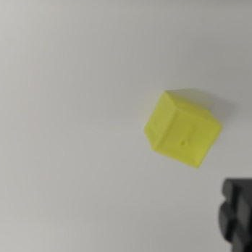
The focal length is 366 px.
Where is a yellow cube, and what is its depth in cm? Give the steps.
Pixel: (183, 129)
Edges: (151, 114), (211, 146)
Size in pixels = sqrt((211 - 151)^2 + (146 - 114)^2) = 68 px
True size: about 7.1 cm
Distance = focal length * true size / size in pixels = 366 * 7.1 / 68 = 38.2 cm
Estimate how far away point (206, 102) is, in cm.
42.6
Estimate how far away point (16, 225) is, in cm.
47.5
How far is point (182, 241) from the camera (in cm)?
48.7
